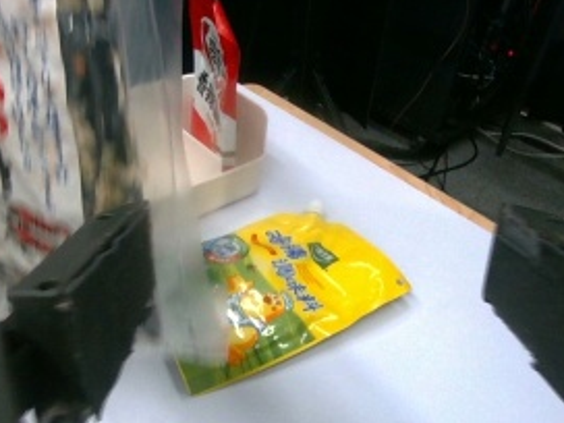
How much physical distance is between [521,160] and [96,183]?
6.485 feet

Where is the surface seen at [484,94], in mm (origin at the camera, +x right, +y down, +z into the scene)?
(831, -482, 1857)

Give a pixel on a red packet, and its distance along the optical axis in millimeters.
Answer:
(212, 61), 431 millimeters

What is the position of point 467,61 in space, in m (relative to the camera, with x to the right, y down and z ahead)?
(0.718, -0.582, 1.747)

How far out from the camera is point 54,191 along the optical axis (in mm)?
172

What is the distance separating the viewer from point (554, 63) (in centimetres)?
190.8

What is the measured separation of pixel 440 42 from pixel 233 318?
1.376 meters

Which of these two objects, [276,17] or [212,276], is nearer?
[212,276]

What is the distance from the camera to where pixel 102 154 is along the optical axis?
0.157 m

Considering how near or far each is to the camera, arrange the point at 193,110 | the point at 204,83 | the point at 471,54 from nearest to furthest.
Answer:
1. the point at 204,83
2. the point at 193,110
3. the point at 471,54

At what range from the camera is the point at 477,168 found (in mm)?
1767

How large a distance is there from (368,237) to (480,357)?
15.1 centimetres

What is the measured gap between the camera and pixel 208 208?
0.458m

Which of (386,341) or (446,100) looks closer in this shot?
(386,341)

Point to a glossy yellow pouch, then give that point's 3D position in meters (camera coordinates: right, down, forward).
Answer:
(291, 291), at (0.007, 0.065, 0.368)

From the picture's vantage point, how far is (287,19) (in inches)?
63.54

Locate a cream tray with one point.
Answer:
(235, 162)

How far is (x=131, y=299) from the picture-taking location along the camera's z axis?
82mm

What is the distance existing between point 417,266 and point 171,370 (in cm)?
24.1

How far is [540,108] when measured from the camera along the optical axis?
2.025 metres
